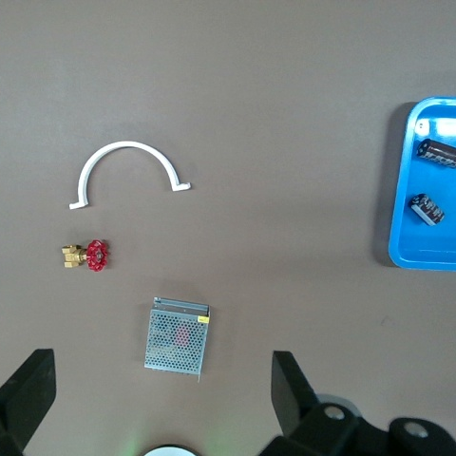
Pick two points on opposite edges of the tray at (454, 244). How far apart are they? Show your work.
Real span ≈ 26.4 cm
Edge pixels: (437, 98), (437, 269)
Span in pixels = 269 - 98 = 171 px
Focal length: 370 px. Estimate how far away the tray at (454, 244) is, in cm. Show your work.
Depth = focal length × real span / span in pixels = 370 × 26.4 / 171 = 57.1 cm
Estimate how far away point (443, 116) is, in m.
0.565
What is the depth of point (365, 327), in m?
0.643
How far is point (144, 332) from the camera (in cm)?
66.5
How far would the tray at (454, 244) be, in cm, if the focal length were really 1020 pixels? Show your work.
Depth = focal length × real span / span in pixels = 1020 × 26.4 / 171 = 157.5 cm
